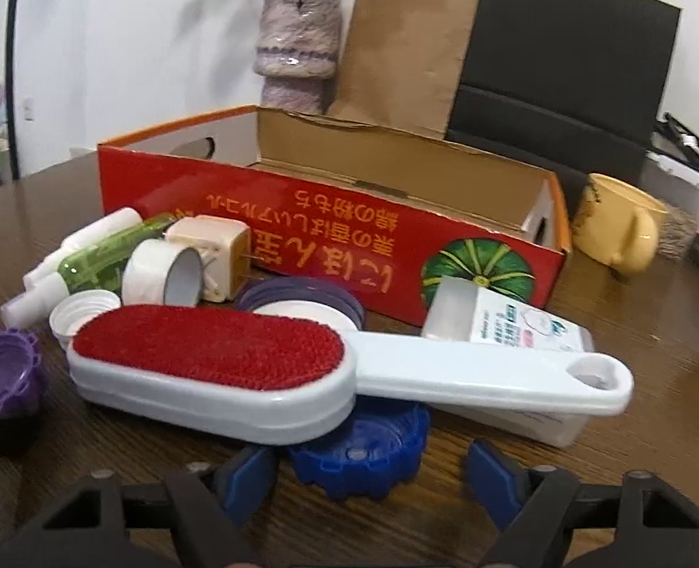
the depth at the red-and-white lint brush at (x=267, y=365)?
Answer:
The red-and-white lint brush at (x=267, y=365) sits about 14.0 centimeters away.
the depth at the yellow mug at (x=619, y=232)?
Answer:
The yellow mug at (x=619, y=232) sits about 36.4 centimeters away.
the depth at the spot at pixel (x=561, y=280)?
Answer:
The spot at pixel (x=561, y=280) sits about 33.8 centimeters away.
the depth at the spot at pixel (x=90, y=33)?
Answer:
The spot at pixel (x=90, y=33) sits about 92.9 centimeters away.
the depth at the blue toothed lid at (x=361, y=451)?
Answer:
The blue toothed lid at (x=361, y=451) sits about 13.7 centimeters away.
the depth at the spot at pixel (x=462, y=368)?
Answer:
The spot at pixel (x=462, y=368) sits about 15.3 centimeters away.
